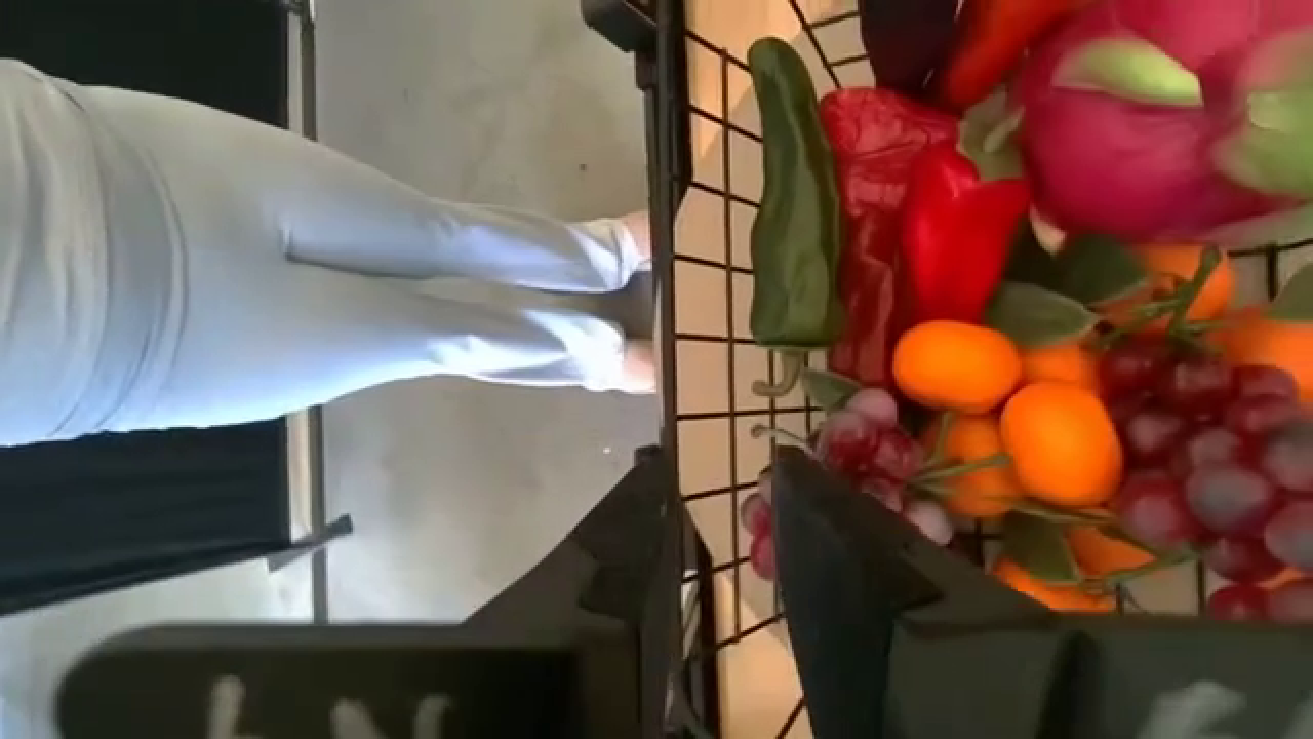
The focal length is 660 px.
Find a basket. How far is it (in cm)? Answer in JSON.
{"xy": [719, 448], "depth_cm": 34.8}
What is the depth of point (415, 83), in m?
1.714
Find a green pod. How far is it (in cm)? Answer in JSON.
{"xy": [801, 216], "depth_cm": 24.7}
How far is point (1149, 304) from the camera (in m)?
0.221
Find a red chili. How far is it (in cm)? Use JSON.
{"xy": [965, 214], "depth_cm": 22.4}
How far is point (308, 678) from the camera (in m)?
0.034
